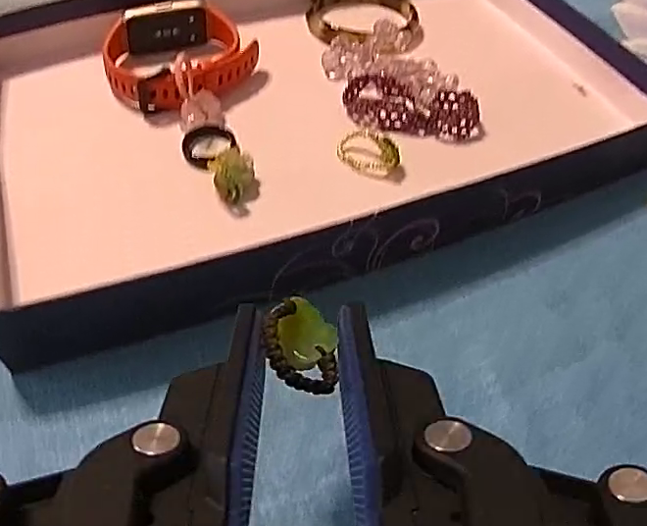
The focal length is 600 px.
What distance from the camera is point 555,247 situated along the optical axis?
0.218 meters

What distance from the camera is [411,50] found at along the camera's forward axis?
29.5 cm

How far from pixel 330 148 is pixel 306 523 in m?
0.149

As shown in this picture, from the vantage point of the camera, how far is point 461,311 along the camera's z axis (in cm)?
19.9

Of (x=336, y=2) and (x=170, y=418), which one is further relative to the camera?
(x=336, y=2)

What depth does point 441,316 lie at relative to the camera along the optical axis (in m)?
0.198

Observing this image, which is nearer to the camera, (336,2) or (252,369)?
(252,369)

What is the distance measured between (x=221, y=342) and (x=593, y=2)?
334mm

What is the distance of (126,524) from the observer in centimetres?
6.6

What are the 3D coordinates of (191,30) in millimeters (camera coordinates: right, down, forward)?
(-65, -113, 276)

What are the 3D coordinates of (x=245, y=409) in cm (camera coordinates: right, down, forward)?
(-1.2, 2.3, 9.3)

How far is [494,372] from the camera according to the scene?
185mm

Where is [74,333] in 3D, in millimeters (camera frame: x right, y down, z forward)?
(-72, 22, 167)

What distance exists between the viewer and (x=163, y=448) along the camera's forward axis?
8.0cm

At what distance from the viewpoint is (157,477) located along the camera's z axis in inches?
3.05

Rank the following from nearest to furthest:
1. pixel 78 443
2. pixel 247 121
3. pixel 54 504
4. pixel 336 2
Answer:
pixel 54 504 < pixel 78 443 < pixel 247 121 < pixel 336 2

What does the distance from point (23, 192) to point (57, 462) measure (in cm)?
11.4

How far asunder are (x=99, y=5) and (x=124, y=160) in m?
0.101

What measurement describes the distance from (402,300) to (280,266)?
0.045 meters

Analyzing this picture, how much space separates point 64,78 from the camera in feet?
0.871

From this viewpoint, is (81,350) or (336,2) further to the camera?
(336,2)

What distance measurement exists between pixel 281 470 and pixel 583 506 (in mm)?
101

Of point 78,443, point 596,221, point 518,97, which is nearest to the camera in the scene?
point 78,443
